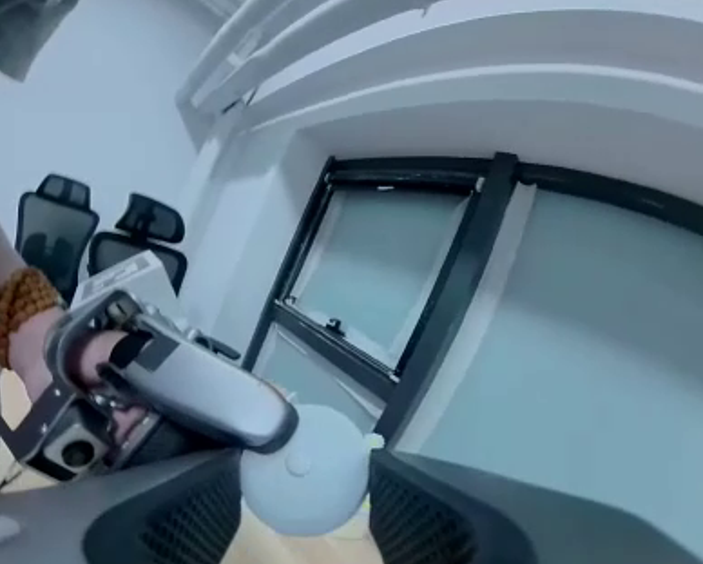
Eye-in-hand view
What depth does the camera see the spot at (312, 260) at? 146.5 cm
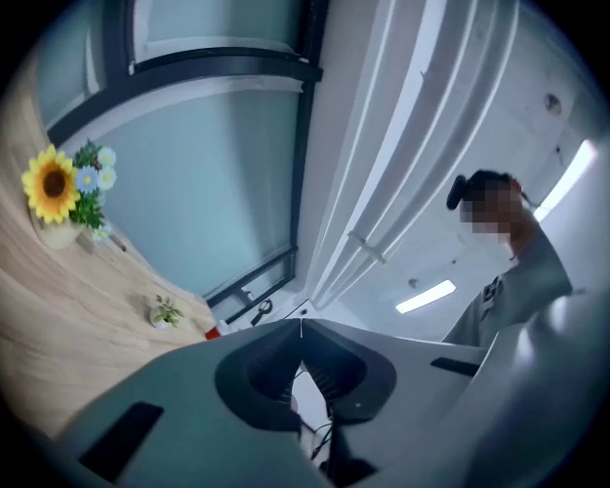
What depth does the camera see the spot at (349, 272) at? 163.4 cm
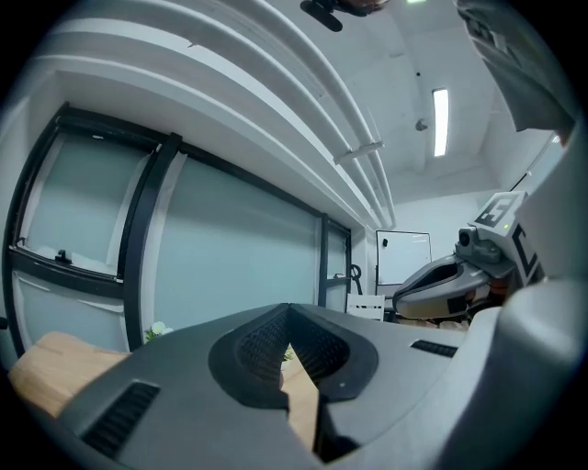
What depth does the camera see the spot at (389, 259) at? 192.3 cm
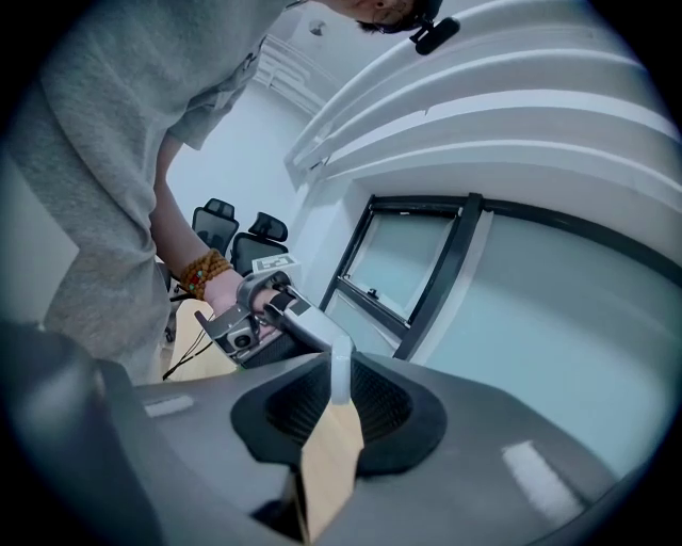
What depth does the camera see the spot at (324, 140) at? 114.9 cm
